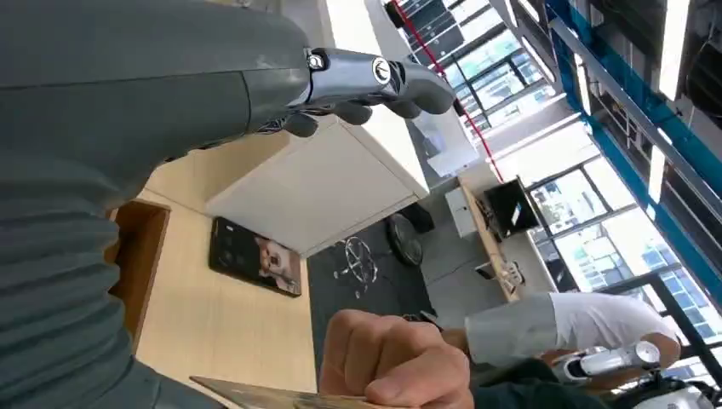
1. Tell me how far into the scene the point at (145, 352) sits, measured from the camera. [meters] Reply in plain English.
The z-distance from the camera to the point at (145, 352) is 0.330 meters.
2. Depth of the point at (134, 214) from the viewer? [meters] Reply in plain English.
The z-distance from the camera to the point at (134, 214) is 0.276 meters.
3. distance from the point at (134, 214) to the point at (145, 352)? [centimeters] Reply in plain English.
Between the point at (134, 214) and the point at (145, 352), the distance is 14.1 centimeters.
